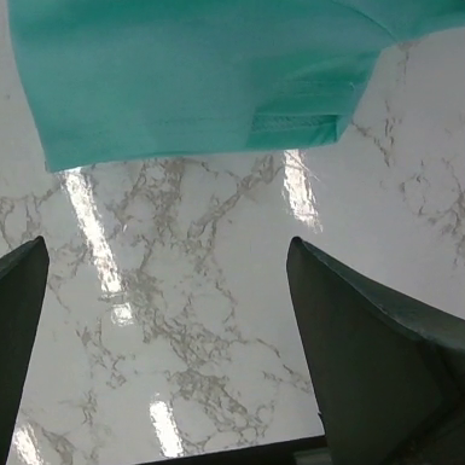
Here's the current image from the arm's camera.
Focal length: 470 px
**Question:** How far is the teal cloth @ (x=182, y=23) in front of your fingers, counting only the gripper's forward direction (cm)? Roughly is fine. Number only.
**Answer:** 10

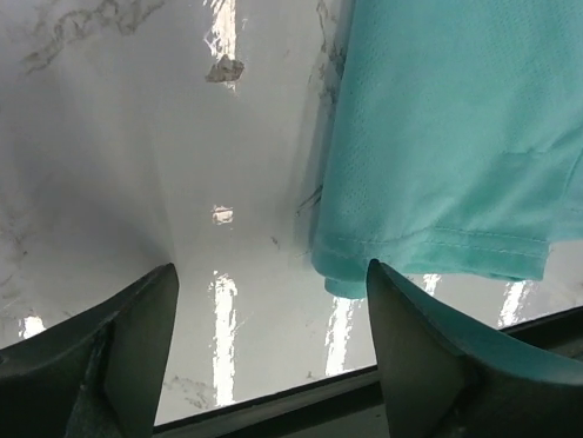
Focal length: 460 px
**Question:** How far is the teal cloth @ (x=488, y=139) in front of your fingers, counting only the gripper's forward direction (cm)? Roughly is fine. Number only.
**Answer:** 5

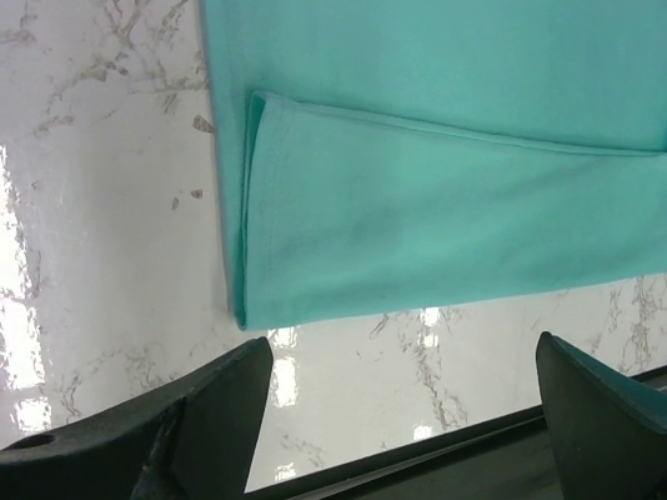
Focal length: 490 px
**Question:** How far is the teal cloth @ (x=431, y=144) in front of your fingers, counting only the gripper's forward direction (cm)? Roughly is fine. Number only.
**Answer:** 18

